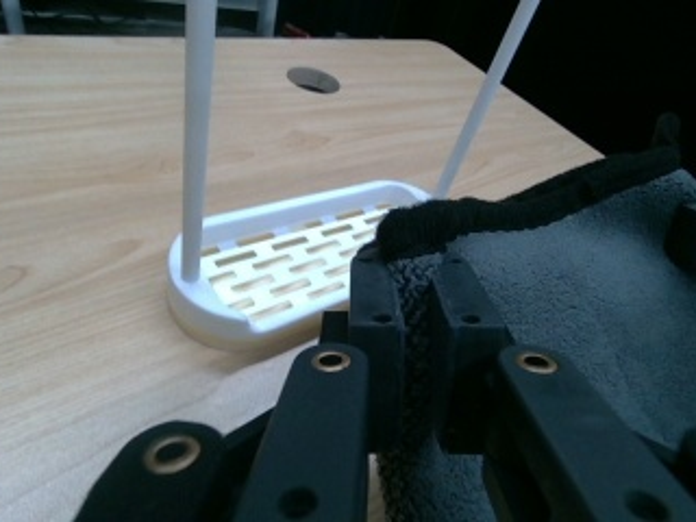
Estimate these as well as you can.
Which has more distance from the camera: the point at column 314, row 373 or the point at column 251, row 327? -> the point at column 251, row 327
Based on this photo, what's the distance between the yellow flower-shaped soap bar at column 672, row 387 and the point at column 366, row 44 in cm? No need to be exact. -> This photo doesn't show any yellow flower-shaped soap bar.
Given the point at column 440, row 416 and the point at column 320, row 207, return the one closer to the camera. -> the point at column 440, row 416
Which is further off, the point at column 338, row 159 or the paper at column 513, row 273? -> I'd need a view that shows the paper, and this one doesn't.
